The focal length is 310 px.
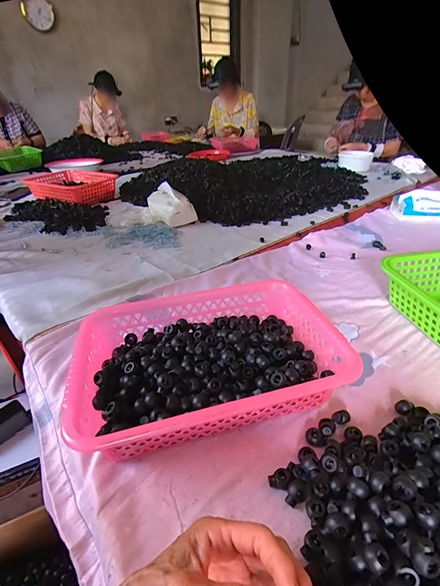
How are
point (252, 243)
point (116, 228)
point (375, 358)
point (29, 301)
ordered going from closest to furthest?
point (375, 358), point (29, 301), point (252, 243), point (116, 228)

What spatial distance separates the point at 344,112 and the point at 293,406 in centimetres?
191.6

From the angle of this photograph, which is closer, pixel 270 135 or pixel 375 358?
pixel 375 358

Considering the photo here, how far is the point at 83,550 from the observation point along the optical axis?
0.919 feet

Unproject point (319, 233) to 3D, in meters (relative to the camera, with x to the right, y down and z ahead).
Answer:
(0.249, -0.149, 0.780)

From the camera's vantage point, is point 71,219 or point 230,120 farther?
point 230,120

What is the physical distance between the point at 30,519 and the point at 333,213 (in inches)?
41.26

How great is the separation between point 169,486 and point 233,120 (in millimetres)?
2390

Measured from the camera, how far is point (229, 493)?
29.6 centimetres

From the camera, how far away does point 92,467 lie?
320mm

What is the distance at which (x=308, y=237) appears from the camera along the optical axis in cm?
77.4

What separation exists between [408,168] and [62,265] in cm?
143.1

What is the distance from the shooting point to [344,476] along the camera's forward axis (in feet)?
0.96

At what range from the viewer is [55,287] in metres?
0.62

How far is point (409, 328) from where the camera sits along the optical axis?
0.49 meters

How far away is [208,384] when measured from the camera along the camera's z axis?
34.7 cm

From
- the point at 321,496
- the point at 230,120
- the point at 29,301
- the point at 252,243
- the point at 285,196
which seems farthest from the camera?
the point at 230,120

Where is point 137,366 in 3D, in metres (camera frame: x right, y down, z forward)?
(-0.097, 0.087, 0.370)

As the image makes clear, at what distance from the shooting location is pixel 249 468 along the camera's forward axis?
0.32 metres

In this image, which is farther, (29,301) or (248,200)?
(248,200)

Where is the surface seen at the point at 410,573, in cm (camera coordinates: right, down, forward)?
(13.2, 19.4, 21.6)

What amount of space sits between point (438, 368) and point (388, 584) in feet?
0.96

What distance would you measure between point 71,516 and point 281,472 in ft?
0.67
